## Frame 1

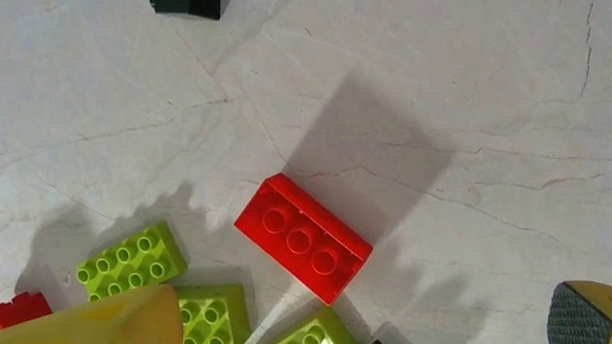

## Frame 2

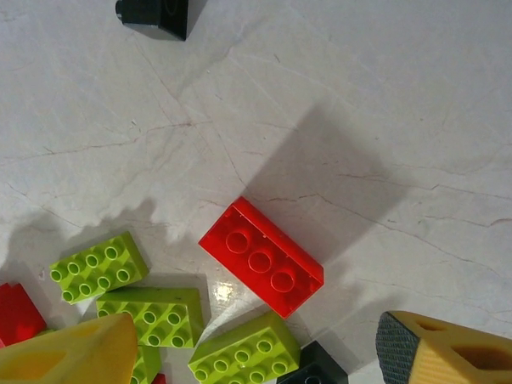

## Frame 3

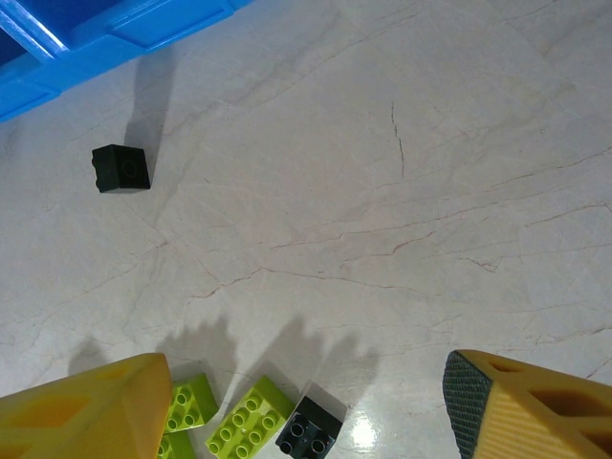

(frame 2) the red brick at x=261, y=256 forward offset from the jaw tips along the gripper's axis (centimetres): 8.2
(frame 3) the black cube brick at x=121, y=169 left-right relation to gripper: left
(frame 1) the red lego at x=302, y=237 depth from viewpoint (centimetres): 25.1
